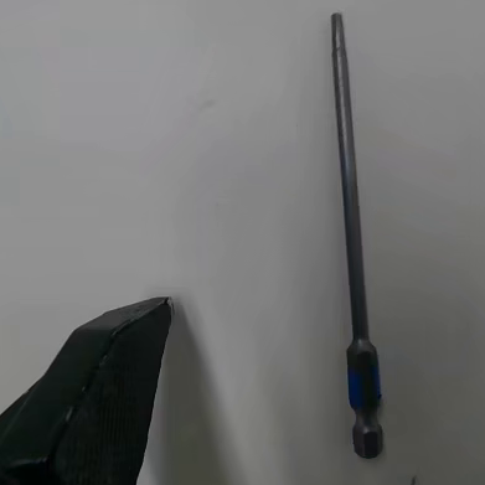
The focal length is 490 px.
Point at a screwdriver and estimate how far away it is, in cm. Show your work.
Position in the image: (362, 355)
Edges: (340, 14), (368, 458)
Span in pixels = sqrt((368 - 340)^2 + (458 - 14)^2) = 445 px
Actual span ≈ 9.5 cm
Distance = focal length * actual span / span in pixels = 490 * 9.5 / 445 = 10.5 cm
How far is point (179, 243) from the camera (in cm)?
10.7
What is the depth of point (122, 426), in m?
0.076
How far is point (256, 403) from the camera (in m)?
0.109
